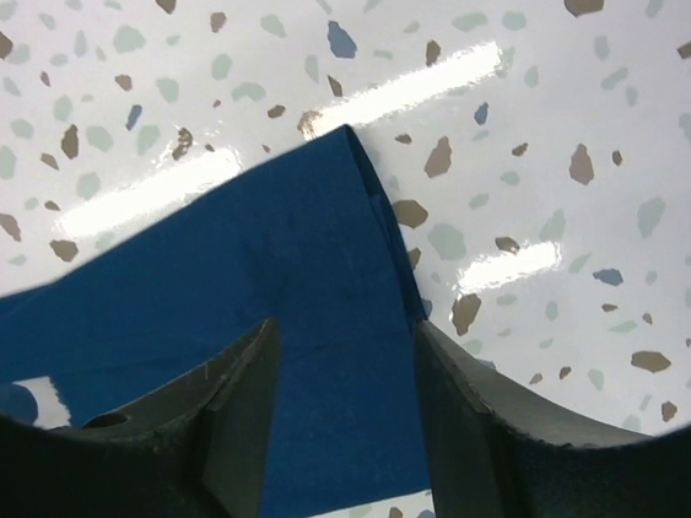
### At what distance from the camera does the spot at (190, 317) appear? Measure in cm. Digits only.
30

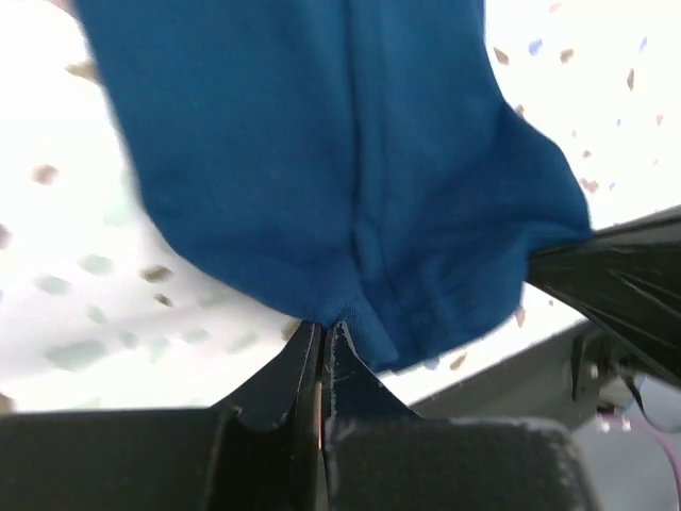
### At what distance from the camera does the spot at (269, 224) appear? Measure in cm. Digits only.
19

